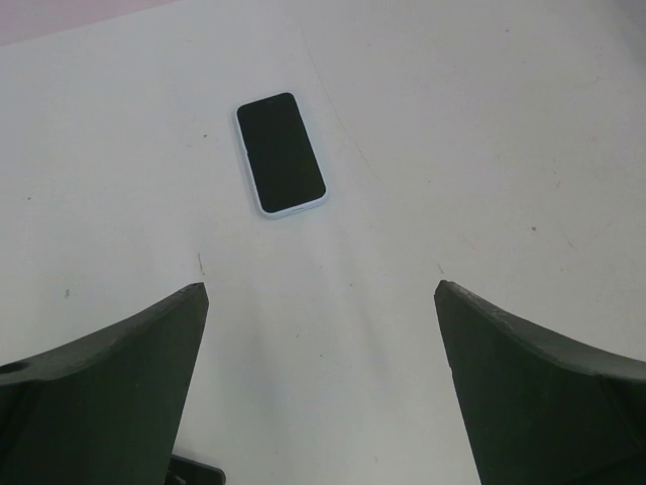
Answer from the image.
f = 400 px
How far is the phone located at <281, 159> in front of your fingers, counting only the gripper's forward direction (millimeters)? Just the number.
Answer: 264
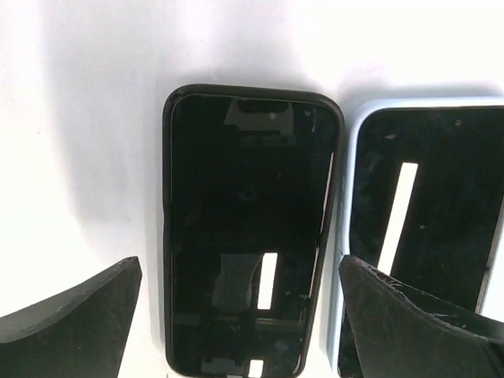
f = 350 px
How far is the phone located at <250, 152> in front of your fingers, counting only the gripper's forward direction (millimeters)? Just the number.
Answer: 32
